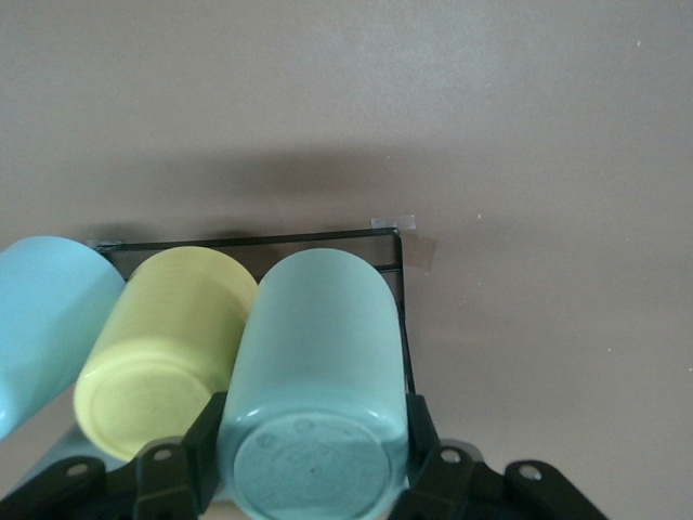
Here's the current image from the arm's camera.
yellow cup (x, y): (162, 347)
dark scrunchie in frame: False
closer one (the spot at pixel (127, 348), the spot at pixel (39, 258)): spot at pixel (127, 348)
range delta the spot at pixel (300, 196) minus the spot at pixel (138, 404) (meters): 0.128
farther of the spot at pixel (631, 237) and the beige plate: Not in the image
camera-to-green cup distance (meters): 0.128
